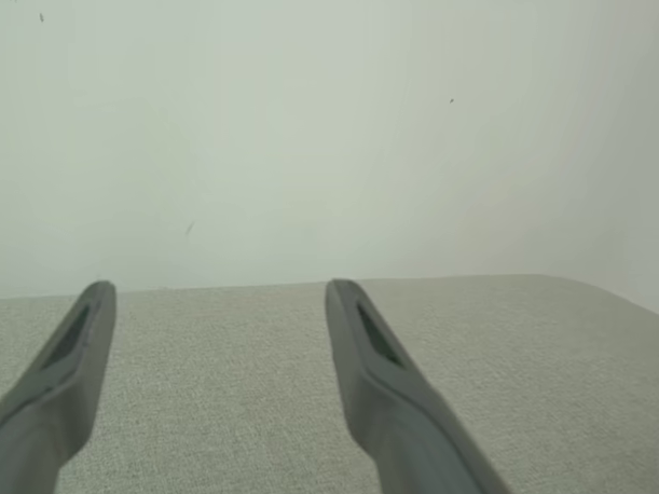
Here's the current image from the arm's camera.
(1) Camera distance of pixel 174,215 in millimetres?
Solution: About 664 mm from the camera.
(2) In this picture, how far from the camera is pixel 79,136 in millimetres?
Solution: Its depth is about 578 mm.
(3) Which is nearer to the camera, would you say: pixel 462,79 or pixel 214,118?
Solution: Pixel 214,118 is closer to the camera.
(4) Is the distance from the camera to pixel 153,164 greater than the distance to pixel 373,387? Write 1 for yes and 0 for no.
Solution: 1
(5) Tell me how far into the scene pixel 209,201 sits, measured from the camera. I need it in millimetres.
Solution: Maybe 681 mm.
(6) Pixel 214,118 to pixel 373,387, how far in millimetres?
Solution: The distance is about 614 mm.
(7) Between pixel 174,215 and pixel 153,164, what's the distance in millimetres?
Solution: Roughly 72 mm in a straight line.
